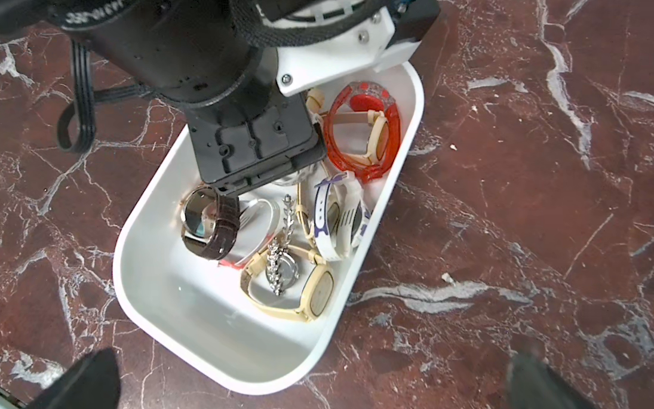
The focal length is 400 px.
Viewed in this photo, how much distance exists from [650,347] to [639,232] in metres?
0.071

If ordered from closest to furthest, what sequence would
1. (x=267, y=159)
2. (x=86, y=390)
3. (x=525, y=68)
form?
(x=86, y=390) → (x=267, y=159) → (x=525, y=68)

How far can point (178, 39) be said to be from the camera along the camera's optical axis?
0.421 feet

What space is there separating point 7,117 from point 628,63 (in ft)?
2.024

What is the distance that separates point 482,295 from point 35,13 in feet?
0.990

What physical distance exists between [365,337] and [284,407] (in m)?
0.072

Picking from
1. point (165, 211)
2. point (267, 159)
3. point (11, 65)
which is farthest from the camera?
point (11, 65)

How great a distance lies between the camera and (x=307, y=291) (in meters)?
0.285

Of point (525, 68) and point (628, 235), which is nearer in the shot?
point (628, 235)

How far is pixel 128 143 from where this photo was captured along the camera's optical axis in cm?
38.9

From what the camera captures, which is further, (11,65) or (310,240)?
(11,65)

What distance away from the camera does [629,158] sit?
322mm

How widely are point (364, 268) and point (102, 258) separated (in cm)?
23.0

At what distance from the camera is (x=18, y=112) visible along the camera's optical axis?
0.419m

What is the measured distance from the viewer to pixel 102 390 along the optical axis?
9.5cm

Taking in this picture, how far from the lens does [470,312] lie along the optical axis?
0.306 meters

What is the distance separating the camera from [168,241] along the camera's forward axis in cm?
33.1

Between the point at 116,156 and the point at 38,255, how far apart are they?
106mm

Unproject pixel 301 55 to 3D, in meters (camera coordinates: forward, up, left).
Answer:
(0.203, 0.074, 0.014)

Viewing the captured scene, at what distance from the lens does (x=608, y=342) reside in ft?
0.956

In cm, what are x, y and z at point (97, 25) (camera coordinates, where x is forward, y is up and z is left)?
(10.8, 4.8, 6.7)

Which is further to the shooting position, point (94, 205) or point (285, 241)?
point (94, 205)

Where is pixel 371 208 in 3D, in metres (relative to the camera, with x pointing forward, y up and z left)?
(0.327, -0.001, -0.034)
